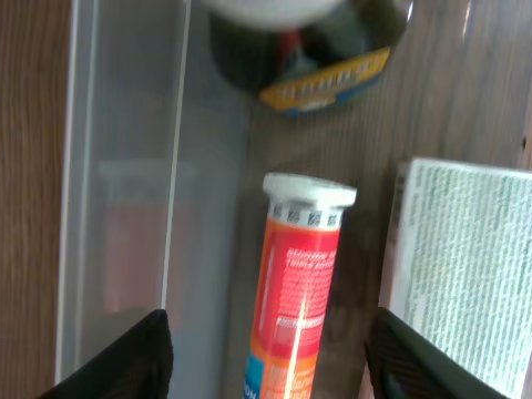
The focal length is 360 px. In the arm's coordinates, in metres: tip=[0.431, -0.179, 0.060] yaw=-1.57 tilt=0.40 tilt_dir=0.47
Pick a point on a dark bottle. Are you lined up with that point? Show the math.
Dark bottle: pixel (305, 65)
Spot straight below the gripper: (299, 261)
Gap right in the picture ≈ 0.008 m
Gap up in the picture ≈ 0.067 m
Picture right, in the arm's axes = (cos(yaw), sin(yaw)) = (cos(-1.57), sin(-1.57)) = (0.001, -1.000)
Picture up, in the arm's axes = (-sin(yaw), cos(yaw)) = (1.000, 0.001)
Move = gap right × picture right + gap up × picture up = 0.008 × (0.001, -1.000) + 0.067 × (1.000, 0.001) = (0.067, -0.008) m
Target = tip + move = (0.431, -0.179) + (0.067, -0.008) = (0.498, -0.187) m
Distance to move = √(0.067² + (-0.008)²) = 0.067 m
Lined up (within 0.02 m)? 0.067 ≥ 0.02, so no
